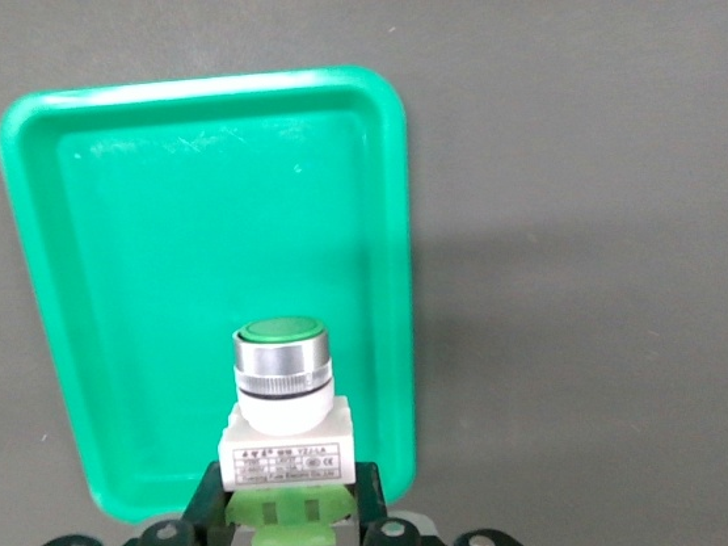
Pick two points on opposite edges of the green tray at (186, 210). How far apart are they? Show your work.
Actual size ≈ 26.4 cm
Edges: (41, 309), (410, 279)
Size in the image = √((410 - 41)² + (309 - 279)²) = 370 px
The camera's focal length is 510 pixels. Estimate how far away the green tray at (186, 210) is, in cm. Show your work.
Distance = focal length · actual size / size in the image = 510 · 26.4 / 370 = 36.4 cm
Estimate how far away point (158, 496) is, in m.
0.427
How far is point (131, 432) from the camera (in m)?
0.423
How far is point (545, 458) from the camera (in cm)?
44.0
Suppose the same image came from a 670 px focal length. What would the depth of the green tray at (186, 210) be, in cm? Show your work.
Distance = focal length · actual size / size in the image = 670 · 26.4 / 370 = 47.8 cm
